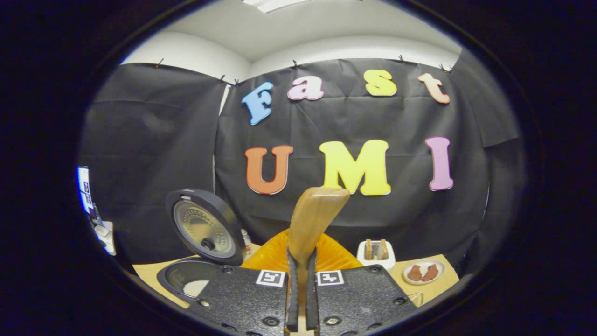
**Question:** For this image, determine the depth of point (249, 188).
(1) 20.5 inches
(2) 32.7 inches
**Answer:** (2)

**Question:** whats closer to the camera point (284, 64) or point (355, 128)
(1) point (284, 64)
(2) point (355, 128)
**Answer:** (2)

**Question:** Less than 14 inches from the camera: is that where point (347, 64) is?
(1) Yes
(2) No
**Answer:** (2)

